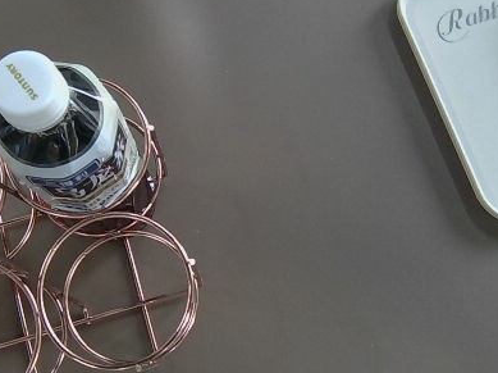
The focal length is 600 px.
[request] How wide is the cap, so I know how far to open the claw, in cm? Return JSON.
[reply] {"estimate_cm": 3.4}
